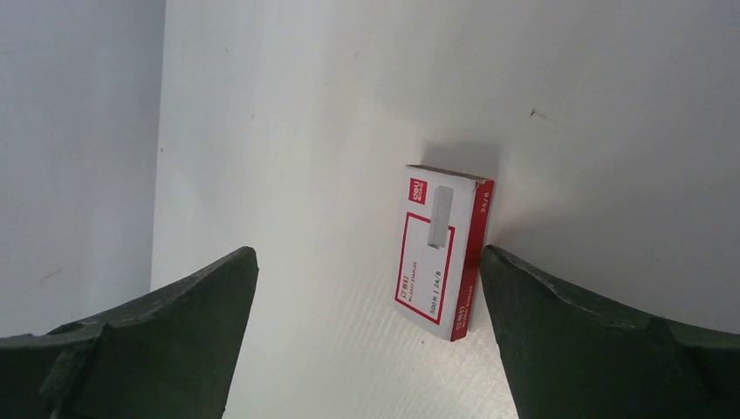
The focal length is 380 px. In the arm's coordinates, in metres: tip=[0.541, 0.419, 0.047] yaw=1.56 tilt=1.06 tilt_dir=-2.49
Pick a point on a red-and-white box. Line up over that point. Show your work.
Red-and-white box: at (448, 196)
Where the gripper would land: (410, 243)
Gap right in the picture ≈ 0.019 m
Gap up in the picture ≈ 0.021 m
Picture right, in the arm's axes = (cos(yaw), sin(yaw)) = (cos(1.56), sin(1.56)) = (0.011, 1.000)
Picture up, in the arm's axes = (-sin(yaw), cos(yaw)) = (-1.000, 0.011)
Move = gap right × picture right + gap up × picture up = 0.019 × (0.011, 1.000) + 0.021 × (-1.000, 0.011) = (-0.021, 0.019) m
New position = tip + move = (0.541, 0.419) + (-0.021, 0.019) = (0.520, 0.438) m
Distance to move = √((-0.021)² + 0.019²) = 0.028 m
Lined up before the move (within 0.02 m)? 0.028 ≥ 0.02, so no
